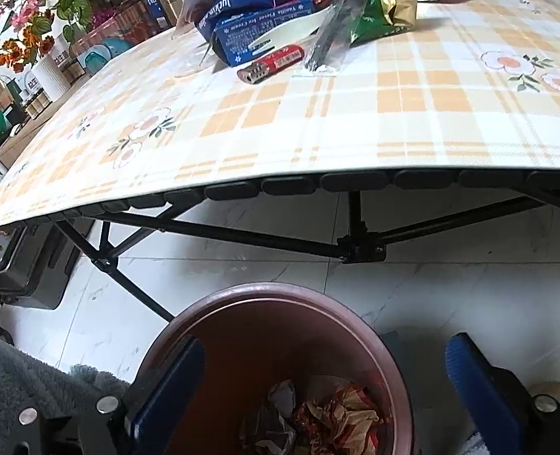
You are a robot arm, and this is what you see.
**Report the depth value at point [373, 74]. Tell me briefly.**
The distance between the lens and point [373, 74] is 17.2 cm.

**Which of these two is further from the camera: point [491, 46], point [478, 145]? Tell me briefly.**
Looking at point [491, 46] and point [478, 145], the one further back is point [491, 46].

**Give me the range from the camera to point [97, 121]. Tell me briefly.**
Point [97, 121] is at a depth of 30.7 cm.

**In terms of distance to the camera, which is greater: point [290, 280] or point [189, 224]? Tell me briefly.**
Comparing point [189, 224] and point [290, 280], the more distant object is point [290, 280].

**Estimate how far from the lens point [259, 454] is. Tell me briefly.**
Measured from the camera, point [259, 454] is 35.5 cm away.

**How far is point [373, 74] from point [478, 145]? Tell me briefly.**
Point [373, 74] and point [478, 145] sit about 8.6 cm from each other.

